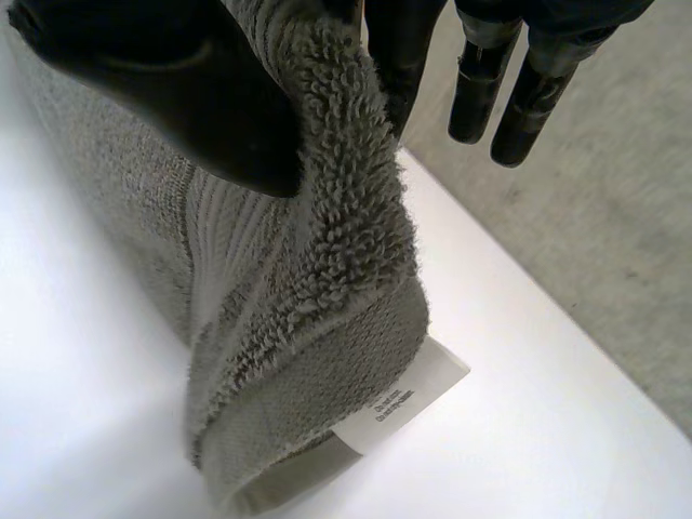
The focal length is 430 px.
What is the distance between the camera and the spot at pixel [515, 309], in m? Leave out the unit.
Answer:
0.603
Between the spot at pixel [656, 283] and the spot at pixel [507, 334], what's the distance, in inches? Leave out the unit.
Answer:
9.0
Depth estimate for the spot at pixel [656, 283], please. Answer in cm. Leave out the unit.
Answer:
58.4
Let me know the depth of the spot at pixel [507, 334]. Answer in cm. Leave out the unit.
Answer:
56.1
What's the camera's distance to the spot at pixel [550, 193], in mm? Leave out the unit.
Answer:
646
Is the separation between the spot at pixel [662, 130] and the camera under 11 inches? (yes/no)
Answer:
No.
